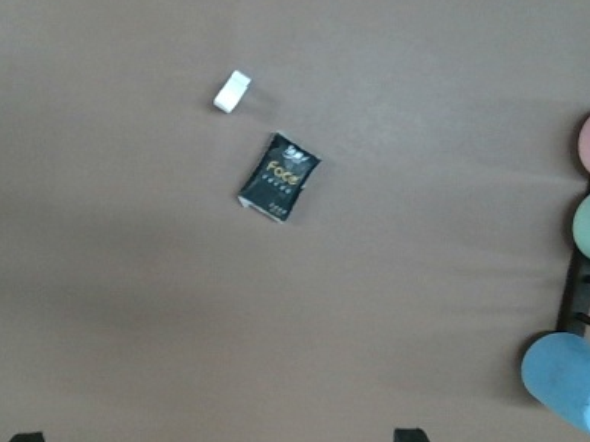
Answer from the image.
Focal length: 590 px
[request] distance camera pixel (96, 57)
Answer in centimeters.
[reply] Approximately 57.9 cm.
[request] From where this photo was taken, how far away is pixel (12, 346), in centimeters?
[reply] Approximately 60.6 cm.
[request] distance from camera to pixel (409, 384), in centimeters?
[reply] Approximately 63.4 cm.
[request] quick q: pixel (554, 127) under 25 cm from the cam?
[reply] No.
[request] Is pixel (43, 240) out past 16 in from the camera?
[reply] Yes.
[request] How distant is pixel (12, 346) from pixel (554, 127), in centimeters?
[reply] Approximately 60.4 cm.
